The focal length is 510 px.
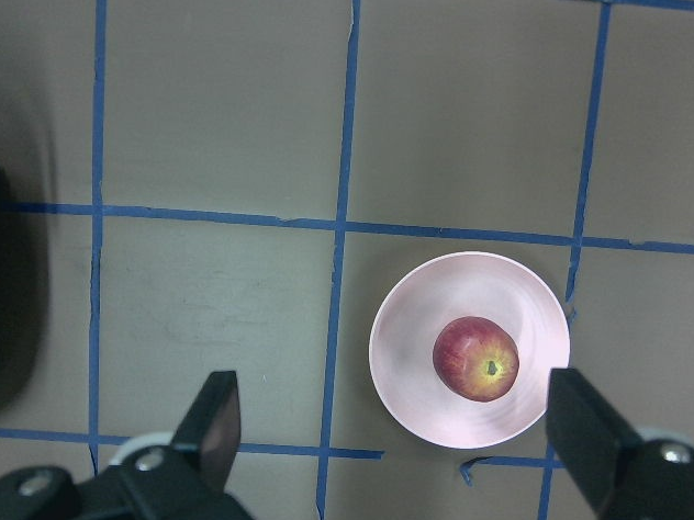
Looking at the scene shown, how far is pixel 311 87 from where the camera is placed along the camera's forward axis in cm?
49.3

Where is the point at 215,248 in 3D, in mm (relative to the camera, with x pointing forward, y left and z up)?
(510, 130, 11)

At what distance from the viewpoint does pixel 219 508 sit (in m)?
0.080

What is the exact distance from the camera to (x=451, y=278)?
0.509m

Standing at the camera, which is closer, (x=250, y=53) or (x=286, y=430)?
(x=250, y=53)

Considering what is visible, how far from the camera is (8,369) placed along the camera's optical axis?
0.521 metres

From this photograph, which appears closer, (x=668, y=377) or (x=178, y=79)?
(x=178, y=79)

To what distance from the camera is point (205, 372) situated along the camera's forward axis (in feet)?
1.721

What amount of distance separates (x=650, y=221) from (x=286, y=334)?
0.386 m

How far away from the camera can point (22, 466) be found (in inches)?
20.96

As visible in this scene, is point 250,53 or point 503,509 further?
point 503,509

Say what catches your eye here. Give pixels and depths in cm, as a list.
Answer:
- apple [474, 361]: 44.9 cm

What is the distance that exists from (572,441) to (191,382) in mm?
459

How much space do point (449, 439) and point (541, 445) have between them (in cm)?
10.7

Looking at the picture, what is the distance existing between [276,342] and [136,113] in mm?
261

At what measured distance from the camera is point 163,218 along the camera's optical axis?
1.661 ft

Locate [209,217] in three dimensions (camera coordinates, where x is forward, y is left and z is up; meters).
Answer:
(0.507, 0.135, 0.042)

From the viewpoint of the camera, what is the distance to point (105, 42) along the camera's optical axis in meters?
0.486
